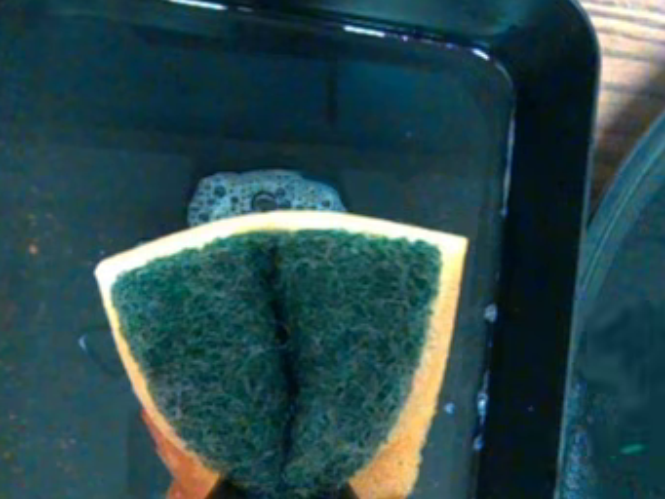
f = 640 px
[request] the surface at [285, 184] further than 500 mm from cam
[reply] No
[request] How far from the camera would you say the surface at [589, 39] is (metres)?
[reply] ~0.181 m
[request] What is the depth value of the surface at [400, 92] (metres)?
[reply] ~0.215 m
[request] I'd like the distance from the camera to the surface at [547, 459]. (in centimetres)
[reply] ~17.8 cm
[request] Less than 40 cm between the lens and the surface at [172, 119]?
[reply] Yes
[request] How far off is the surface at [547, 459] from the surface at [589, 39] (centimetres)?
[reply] ~11.6 cm
